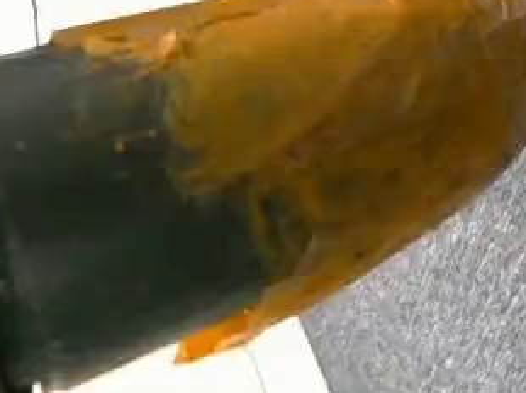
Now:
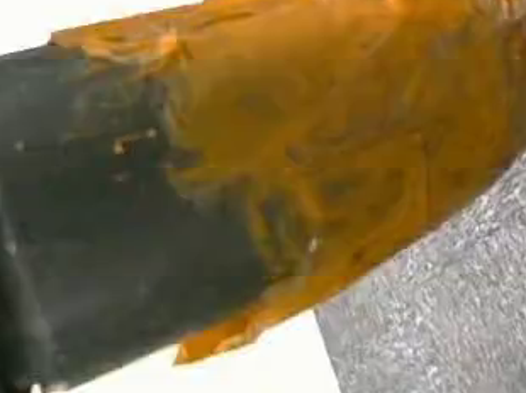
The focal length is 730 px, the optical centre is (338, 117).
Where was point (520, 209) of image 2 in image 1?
out of view
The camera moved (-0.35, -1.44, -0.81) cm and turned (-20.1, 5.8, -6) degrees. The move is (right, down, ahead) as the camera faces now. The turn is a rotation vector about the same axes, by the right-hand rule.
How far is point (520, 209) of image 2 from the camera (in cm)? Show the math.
In image 1: out of view, so can't triangulate
Estimated depth ~ 78.7 cm
